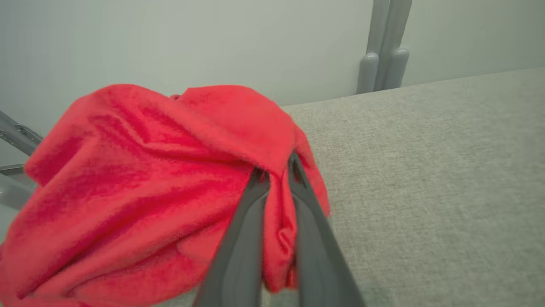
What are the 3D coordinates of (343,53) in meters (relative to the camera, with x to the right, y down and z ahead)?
(0.155, -0.202, 0.447)

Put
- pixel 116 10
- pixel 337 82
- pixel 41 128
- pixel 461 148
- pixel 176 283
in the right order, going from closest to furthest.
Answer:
pixel 176 283 < pixel 461 148 < pixel 116 10 < pixel 337 82 < pixel 41 128

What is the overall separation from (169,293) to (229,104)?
12.5cm

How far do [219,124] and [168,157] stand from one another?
4.5 cm

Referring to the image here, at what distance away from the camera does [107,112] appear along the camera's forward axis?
0.147 m

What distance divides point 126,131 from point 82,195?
0.162 ft

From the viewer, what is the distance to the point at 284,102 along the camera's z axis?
0.542 meters

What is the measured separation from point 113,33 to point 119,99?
378 millimetres

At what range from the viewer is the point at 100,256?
0.116 metres

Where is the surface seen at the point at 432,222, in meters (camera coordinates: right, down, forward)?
(0.092, 0.043, 0.116)

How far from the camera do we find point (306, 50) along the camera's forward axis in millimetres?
441

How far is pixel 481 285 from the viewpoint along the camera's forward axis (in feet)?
0.309

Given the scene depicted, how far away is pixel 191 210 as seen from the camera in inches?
5.15

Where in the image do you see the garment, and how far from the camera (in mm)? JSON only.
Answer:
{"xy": [140, 188], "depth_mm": 138}

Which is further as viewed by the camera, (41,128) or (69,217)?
(41,128)

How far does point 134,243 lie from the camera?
0.120 meters

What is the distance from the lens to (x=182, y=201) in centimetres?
13.7

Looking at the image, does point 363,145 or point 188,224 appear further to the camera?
point 363,145
